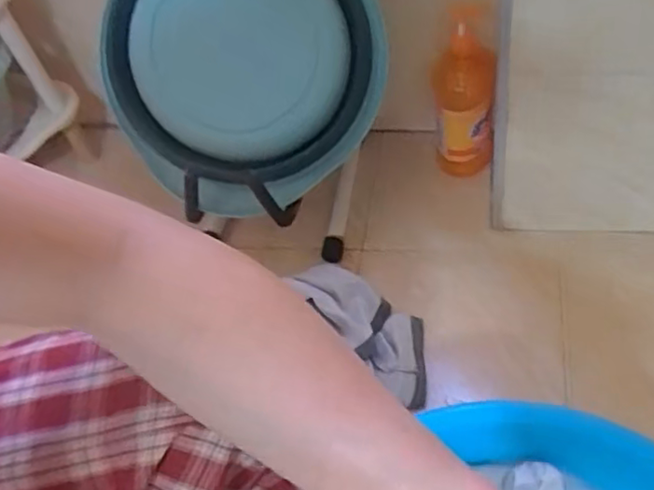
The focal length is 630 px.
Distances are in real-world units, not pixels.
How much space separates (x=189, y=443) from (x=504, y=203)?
674mm

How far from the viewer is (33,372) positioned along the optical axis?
0.375 m

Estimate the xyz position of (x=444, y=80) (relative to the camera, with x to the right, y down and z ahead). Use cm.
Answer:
(18.6, -25.5, 96.8)

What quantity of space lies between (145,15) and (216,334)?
0.674 metres

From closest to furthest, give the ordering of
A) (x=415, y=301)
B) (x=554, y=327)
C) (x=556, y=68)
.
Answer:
(x=556, y=68), (x=554, y=327), (x=415, y=301)

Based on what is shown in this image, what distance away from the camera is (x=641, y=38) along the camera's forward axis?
2.171 feet

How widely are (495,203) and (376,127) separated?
1.085 ft

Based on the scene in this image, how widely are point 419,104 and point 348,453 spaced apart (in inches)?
33.68

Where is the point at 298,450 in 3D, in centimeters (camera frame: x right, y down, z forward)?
(-1.2, 9.4, 29.2)

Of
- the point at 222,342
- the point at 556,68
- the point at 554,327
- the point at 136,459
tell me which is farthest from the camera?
the point at 554,327

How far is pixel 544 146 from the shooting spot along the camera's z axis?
0.793 m

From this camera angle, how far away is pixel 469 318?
867 mm

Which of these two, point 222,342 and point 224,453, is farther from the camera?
point 224,453

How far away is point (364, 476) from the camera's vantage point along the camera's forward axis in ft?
0.934

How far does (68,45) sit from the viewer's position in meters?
1.160

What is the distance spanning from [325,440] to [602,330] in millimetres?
633

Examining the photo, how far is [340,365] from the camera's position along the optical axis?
11.72 inches

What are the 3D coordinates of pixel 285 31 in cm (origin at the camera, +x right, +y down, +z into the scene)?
(-4.6, -27.6, 84.8)

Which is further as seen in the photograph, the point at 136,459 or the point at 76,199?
the point at 136,459

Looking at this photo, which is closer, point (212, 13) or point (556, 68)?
point (556, 68)

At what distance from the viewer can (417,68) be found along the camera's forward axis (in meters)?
1.005

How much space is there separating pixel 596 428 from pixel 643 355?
0.269 m

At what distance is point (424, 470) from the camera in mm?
283
